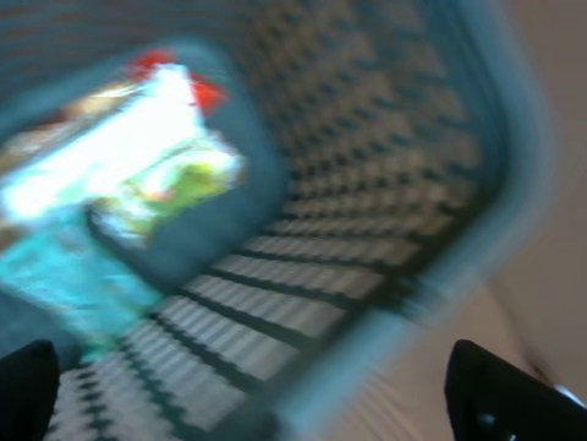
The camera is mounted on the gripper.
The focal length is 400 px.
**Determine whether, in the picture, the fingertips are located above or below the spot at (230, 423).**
In the picture, the fingertips are above the spot at (230, 423).

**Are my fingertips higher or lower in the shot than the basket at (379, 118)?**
In the shot, the fingertips appear lower than the basket at (379, 118).

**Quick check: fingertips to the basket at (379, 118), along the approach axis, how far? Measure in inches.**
10.4 in ahead.

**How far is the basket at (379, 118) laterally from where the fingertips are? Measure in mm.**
That's 111 mm to the right.

